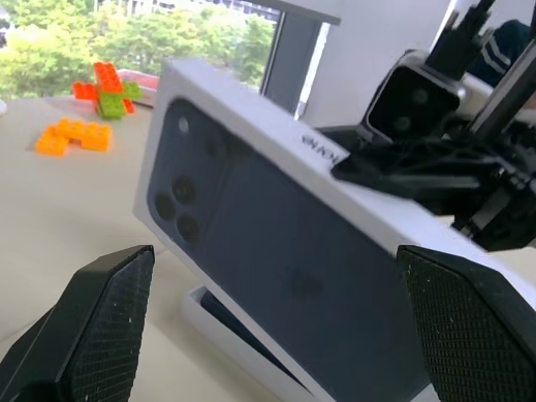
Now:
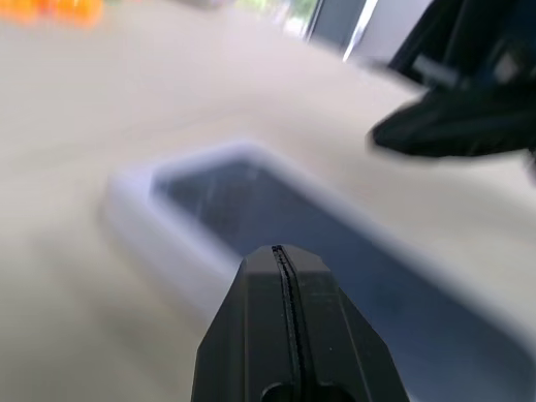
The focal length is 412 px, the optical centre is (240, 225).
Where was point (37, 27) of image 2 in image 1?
[73, 159]
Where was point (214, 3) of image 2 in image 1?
hidden
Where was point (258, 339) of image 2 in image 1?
on the gripper
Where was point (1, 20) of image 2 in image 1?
[46, 157]
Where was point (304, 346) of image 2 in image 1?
on the gripper
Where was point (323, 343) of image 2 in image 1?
on the gripper
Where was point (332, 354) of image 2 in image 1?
on the gripper
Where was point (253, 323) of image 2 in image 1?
on the gripper
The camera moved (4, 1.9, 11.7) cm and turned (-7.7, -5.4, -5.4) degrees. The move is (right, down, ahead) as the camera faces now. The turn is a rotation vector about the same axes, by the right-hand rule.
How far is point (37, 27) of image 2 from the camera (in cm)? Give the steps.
In image 1: (73, 159)
Lens distortion: small
Without the rotation = (73, 159) rotated by (7.7, 5.4, 5.4) degrees = (121, 90)
Disparity in x = 121 - 37 = 84 px
Pixels from centre = 121 - 240 = -119 px
Depth = (focal length · move right - pixels from centre · move ahead) / disparity = (412 · 4 - (-119) · 11.7) / 84 = (1648 - (-1392.3)) / 84 = 3040.3 / 84 = 36.2 cm
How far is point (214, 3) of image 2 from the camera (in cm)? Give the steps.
In image 1: hidden, so can't triangulate
Depth by eye ≈ 61.1 cm
